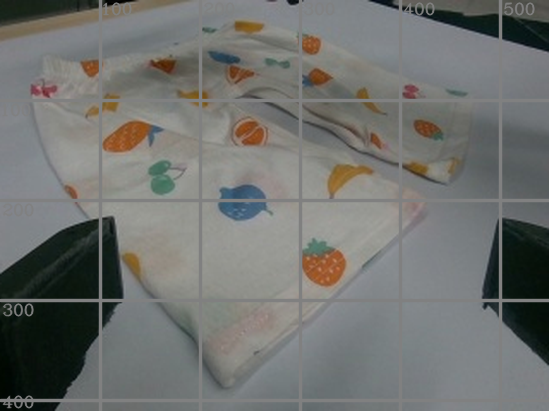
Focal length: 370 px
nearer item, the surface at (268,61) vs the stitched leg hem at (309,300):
The stitched leg hem at (309,300)
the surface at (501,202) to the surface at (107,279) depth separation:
0.174 m
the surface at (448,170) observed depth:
0.259 m
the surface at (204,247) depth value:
0.192 m
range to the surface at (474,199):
0.249 m
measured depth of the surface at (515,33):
0.523 m
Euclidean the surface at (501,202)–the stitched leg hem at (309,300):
0.162 m
